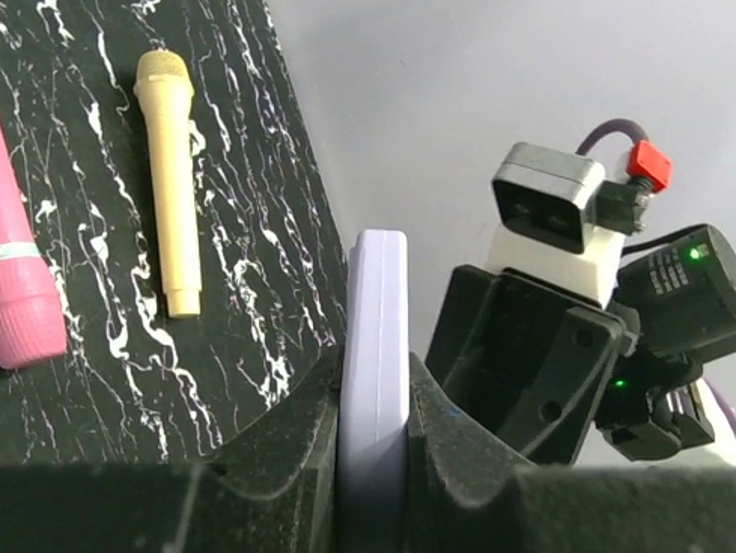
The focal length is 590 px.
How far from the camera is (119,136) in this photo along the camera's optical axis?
49.9 cm

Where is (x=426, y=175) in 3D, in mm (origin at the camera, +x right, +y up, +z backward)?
(80, 138, -809)

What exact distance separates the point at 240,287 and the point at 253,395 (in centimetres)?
11.0

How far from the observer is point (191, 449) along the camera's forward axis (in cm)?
48.3

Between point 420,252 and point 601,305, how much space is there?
0.574 metres

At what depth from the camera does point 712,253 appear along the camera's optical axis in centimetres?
28.0

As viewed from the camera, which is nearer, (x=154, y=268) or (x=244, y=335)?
(x=154, y=268)

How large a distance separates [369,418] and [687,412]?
0.320m

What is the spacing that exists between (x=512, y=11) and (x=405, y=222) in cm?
30.0

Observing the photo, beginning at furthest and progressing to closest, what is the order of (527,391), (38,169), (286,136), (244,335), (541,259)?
(286,136)
(244,335)
(38,169)
(541,259)
(527,391)

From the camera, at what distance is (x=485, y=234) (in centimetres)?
79.2

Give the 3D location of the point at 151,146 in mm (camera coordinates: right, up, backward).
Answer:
(-185, 110, -508)

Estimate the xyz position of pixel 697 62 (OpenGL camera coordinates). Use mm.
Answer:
(373, 242, -657)

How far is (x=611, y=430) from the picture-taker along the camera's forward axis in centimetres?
35.2

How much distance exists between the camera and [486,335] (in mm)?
274

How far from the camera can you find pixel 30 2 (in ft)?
1.476

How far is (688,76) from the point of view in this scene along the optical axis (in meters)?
0.663

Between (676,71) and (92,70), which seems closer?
(92,70)

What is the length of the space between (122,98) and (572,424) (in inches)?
17.88

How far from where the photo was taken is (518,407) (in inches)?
9.54

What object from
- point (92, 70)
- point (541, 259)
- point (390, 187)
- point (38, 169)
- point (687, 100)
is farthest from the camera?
point (390, 187)

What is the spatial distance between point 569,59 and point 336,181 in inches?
13.61

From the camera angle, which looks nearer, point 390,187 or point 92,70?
point 92,70
